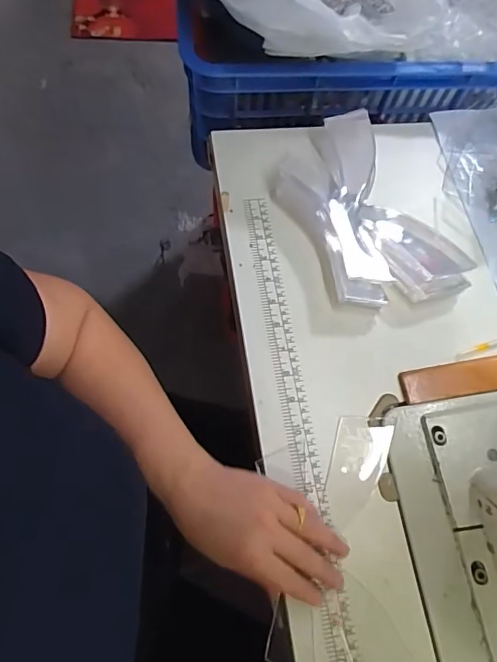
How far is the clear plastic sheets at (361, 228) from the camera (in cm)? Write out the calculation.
Edge pixels: (325, 119), (451, 295)
True size: about 23.4 cm
Size in pixels = sqrt((451 - 325)^2 + (295 - 119)^2) = 216 px
Focal length: about 490 px
Distance from the camera = focal length * true size / size in pixels = 490 * 23.4 / 216 = 53.1 cm
